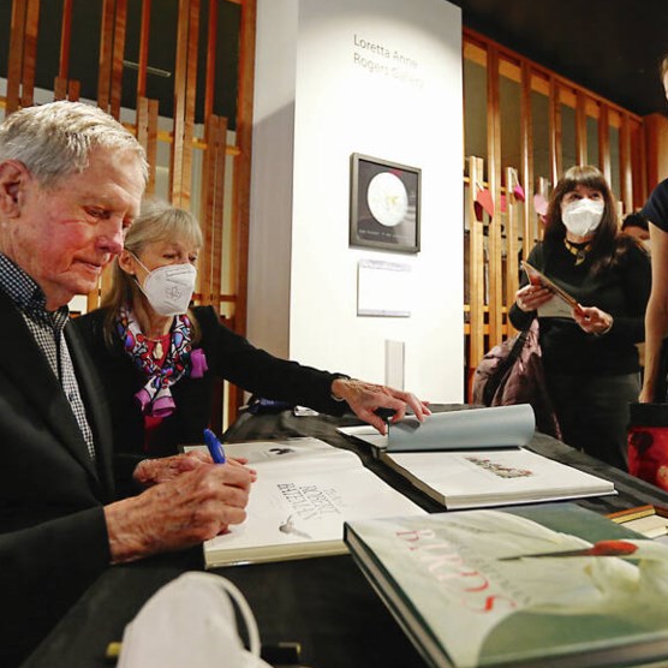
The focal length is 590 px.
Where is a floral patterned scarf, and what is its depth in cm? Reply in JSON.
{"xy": [161, 363], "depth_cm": 157.7}
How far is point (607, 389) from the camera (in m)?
1.800
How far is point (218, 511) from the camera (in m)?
0.660
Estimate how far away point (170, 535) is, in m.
0.644
